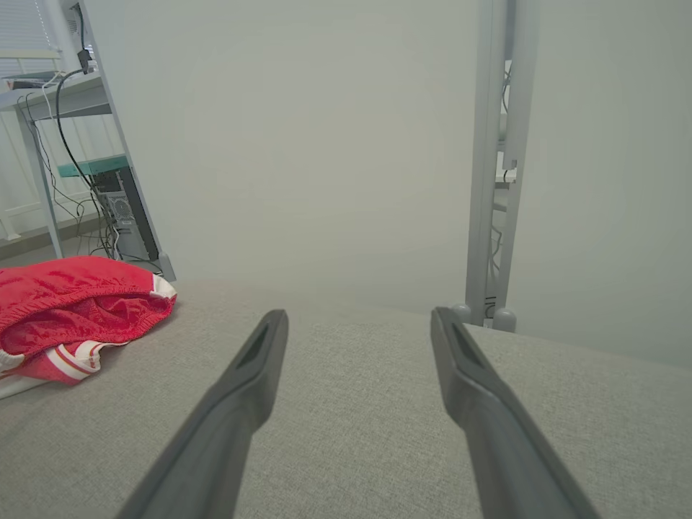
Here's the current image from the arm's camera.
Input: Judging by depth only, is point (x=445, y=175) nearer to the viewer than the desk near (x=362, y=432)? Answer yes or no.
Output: no
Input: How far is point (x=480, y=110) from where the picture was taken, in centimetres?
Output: approximately 54.5 cm
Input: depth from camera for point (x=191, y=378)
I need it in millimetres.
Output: approximately 324 mm
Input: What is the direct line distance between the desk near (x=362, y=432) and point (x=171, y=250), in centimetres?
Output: approximately 106.6 cm
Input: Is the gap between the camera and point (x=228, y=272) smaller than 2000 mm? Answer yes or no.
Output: yes
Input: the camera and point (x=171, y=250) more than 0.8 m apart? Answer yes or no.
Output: yes
